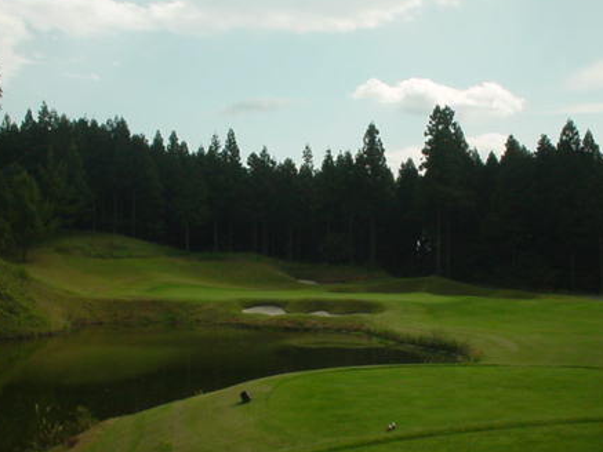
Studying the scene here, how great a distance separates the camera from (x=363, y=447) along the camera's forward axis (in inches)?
387

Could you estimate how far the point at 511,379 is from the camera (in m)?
16.1

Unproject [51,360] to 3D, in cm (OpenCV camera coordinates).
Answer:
(-1114, 602, 2889)

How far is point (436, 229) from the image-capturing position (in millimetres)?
76872

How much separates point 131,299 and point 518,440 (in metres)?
42.0

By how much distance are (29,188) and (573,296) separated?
5311cm

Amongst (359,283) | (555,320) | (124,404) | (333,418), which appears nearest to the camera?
(333,418)

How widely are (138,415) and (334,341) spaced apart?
20.1 m

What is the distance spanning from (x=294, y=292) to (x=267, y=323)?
12439 millimetres

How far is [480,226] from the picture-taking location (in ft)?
245

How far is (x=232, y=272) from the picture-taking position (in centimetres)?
7210

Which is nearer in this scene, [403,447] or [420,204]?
[403,447]

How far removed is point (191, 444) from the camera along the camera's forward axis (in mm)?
13115

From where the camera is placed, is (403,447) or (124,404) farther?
(124,404)

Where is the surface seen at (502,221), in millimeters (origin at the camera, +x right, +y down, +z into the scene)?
(22074, -499, 70810)

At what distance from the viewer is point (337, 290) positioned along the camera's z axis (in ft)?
197

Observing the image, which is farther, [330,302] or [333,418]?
[330,302]

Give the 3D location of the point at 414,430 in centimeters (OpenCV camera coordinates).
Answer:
(191, 346, 1078)

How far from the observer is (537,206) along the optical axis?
70.1 meters

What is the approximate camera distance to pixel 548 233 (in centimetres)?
7030

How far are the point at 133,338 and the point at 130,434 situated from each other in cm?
2289

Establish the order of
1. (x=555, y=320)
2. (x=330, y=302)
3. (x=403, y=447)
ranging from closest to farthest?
(x=403, y=447) → (x=555, y=320) → (x=330, y=302)

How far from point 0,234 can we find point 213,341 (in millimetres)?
14199
